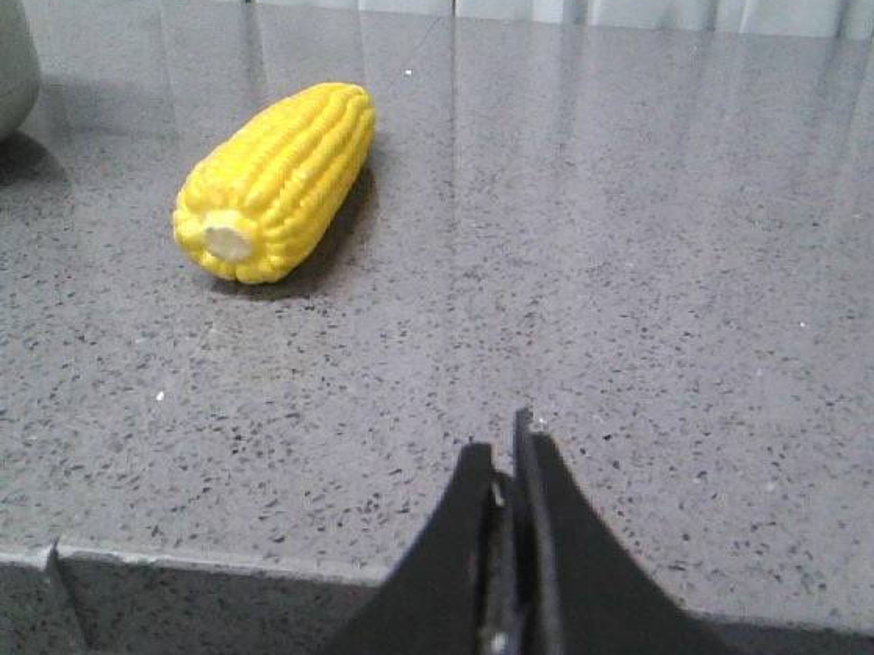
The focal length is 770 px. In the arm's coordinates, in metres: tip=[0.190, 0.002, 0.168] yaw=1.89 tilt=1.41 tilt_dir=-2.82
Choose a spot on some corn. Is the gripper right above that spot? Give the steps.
Corn: at (258, 204)
Where the gripper would land: below the picture
Error right in the picture ~ -0.086 m
Error up in the picture ~ 0.162 m
Picture right, in the arm's axes = (cos(yaw), sin(yaw)) = (cos(1.89), sin(1.89)) = (-0.314, 0.949)
Picture up, in the arm's axes = (-sin(yaw), cos(yaw)) = (-0.949, -0.314)
Move = error right * picture right + error up * picture up = -0.086 * (-0.314, 0.949) + 0.162 * (-0.949, -0.314) = (-0.127, -0.132) m
Target = tip + move = (0.190, 0.002) + (-0.127, -0.132) = (0.063, -0.130) m
Distance to move = sqrt((-0.127)**2 + (-0.132)**2) = 0.183 m
Lined up (within 0.02 m)? 0.183 >= 0.02, so no
